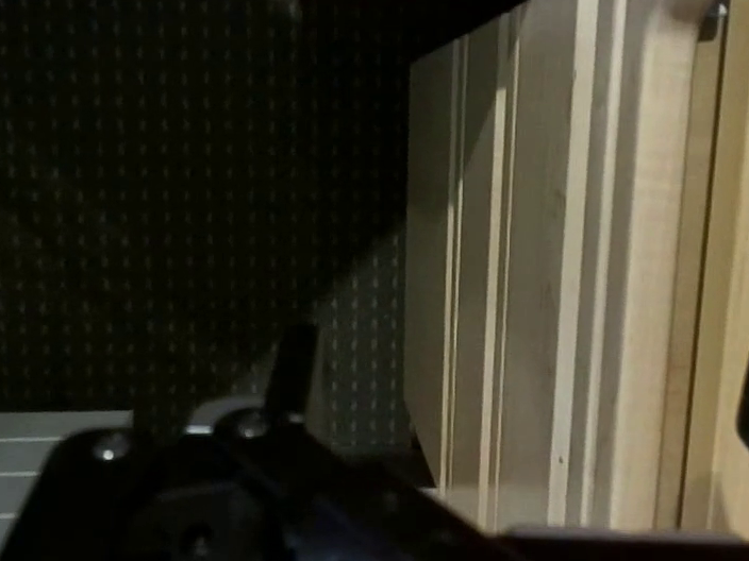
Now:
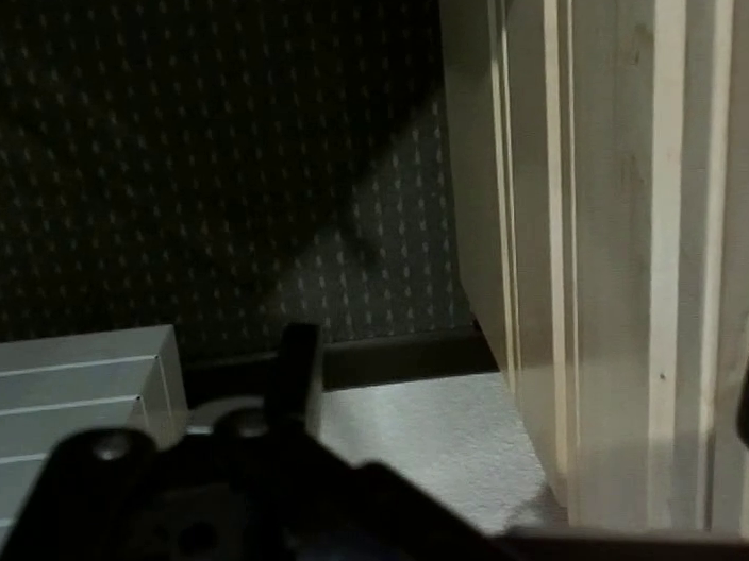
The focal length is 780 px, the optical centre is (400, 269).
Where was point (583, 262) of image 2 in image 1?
[509, 371]
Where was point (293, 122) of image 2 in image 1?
[267, 238]
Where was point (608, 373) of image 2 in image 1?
[522, 462]
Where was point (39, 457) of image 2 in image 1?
out of view
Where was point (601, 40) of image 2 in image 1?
[532, 198]
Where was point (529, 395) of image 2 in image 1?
[458, 496]
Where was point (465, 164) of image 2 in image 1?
[419, 289]
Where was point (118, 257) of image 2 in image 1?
[85, 345]
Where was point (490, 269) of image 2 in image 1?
[433, 383]
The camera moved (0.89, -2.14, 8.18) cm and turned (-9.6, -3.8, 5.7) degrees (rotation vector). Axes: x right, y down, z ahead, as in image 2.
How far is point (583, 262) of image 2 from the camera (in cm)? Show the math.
Match in image 1: (509, 371)
Lens distortion: small
Without the rotation = (509, 371) rotated by (9.6, 3.8, -5.7) degrees = (565, 226)
Shift in y = 226 - 262 = -36 px
Pixels from centre = 226 - 269 = -43 px
Depth = (focal length * move down - pixels from centre * move ahead) / shift = (780 * (-2.14) - (-43) * 8.18) / (-36) = (-1669.2 - (-351.74)) / (-36) = -1317.46 / (-36) = 36.6 cm
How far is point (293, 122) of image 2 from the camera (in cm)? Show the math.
Match in image 1: (267, 238)
Lens distortion: small
Without the rotation = (267, 238) rotated by (9.6, 3.8, -5.7) degrees = (309, 117)
Shift in x = 309 - 293 = 16 px
Pixels from centre = 309 - 400 = -91 px
Depth = (focal length * move right - pixels from centre * move ahead) / shift = (780 * 0.89 - (-91) * 8.18) / 16 = (694.2 - (-744.38)) / 16 = 1438.58 / 16 = 89.9 cm
